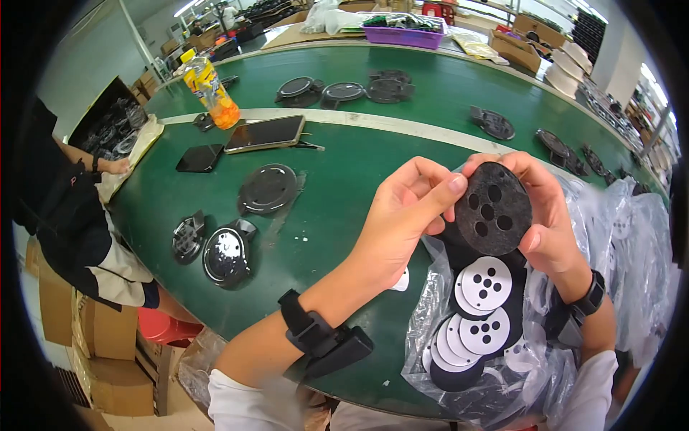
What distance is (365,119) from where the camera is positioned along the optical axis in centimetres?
37.9

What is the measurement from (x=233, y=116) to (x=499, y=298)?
0.579 meters

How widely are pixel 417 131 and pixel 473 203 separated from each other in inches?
10.09

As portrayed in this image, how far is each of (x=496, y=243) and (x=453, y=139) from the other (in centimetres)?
27.2

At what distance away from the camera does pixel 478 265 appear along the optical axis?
0.220m

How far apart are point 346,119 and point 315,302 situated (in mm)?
324

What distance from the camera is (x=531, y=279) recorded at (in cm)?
17.0

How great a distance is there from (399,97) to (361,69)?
14.27 inches

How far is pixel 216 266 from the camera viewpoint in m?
0.268

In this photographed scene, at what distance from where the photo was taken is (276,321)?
7.49 inches

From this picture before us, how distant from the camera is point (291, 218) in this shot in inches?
11.87

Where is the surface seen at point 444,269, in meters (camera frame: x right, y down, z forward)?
(0.104, 0.065, 0.227)

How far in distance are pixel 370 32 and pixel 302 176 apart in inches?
22.39

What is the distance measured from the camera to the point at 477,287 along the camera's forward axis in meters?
0.209

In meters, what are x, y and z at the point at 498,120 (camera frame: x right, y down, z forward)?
(0.310, -0.192, 0.360)

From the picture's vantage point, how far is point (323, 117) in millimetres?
392

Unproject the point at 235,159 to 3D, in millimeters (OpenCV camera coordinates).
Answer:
(-227, -101, 383)

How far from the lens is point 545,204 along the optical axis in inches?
4.89

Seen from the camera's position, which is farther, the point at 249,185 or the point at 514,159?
the point at 249,185
